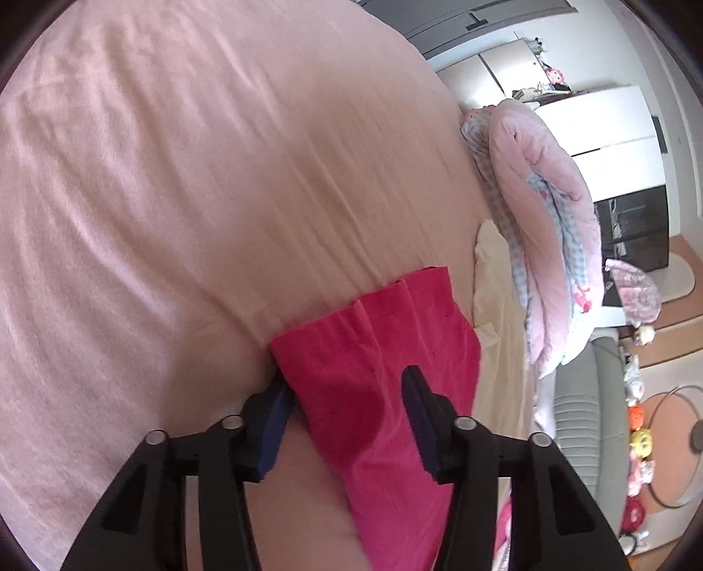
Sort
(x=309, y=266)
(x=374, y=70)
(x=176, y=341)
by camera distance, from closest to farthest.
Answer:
(x=176, y=341) → (x=309, y=266) → (x=374, y=70)

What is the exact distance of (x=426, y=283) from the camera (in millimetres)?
207

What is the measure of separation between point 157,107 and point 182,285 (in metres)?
0.09

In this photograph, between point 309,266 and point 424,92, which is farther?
point 424,92

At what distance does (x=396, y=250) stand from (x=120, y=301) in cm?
18.1

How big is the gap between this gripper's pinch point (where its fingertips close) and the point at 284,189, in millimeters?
98

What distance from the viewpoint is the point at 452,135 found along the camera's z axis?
53.2 cm

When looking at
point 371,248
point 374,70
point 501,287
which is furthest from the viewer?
point 501,287

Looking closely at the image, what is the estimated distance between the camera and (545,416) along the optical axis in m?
0.87

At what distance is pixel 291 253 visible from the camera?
12.7cm

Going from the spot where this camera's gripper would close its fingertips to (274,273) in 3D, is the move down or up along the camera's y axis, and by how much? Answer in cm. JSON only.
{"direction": "up", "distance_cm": 4.7}

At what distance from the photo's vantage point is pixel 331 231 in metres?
0.15

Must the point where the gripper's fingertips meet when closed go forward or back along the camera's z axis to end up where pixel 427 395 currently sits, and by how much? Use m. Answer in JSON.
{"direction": "back", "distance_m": 0.042}

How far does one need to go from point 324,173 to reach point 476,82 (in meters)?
2.00

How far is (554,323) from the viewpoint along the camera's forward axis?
0.70 metres

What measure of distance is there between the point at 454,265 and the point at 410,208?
102 mm

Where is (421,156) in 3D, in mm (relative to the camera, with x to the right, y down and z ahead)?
(94, -187, 309)

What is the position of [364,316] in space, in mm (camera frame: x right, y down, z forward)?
(8, 8, 139)

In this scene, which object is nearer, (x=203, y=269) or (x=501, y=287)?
(x=203, y=269)

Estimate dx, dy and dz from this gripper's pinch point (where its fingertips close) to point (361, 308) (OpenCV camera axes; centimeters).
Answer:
(0.7, -3.1, 1.0)

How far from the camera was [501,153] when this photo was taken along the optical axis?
52.8 centimetres

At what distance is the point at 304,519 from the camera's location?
3.92 inches

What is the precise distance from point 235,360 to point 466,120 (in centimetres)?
91.8

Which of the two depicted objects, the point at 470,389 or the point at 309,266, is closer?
the point at 309,266

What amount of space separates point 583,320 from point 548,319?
0.17 m

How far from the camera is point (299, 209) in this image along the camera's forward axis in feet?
0.45

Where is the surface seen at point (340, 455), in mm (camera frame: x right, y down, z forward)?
(-4, 73, 114)
